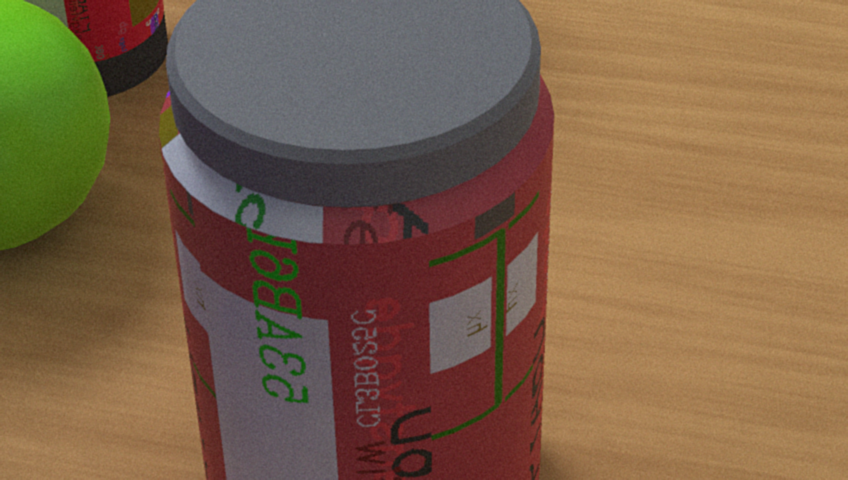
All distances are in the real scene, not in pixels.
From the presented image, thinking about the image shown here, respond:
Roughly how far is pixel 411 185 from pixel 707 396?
0.545 feet

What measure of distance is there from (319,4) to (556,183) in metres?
0.187

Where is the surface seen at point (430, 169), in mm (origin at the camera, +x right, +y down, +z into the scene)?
(1, -14, 369)

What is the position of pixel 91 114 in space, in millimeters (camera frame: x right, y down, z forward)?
(-95, -36, 531)

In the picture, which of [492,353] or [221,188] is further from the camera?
[492,353]

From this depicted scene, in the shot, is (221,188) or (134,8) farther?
(134,8)

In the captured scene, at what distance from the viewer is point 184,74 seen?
384mm

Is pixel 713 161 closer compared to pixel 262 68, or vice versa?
pixel 262 68

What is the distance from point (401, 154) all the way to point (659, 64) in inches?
10.75

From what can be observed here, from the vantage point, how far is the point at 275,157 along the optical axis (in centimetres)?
36.6

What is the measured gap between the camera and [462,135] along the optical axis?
369 mm

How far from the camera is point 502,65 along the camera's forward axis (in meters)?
0.385

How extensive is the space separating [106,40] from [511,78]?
0.821 feet

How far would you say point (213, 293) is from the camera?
0.400 meters

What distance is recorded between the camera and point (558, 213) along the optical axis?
22.21 inches

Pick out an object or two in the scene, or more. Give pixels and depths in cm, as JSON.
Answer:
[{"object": "jar", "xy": [361, 235], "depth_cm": 37.3}]

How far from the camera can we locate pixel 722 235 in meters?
0.556

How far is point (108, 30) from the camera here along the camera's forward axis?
1.957ft
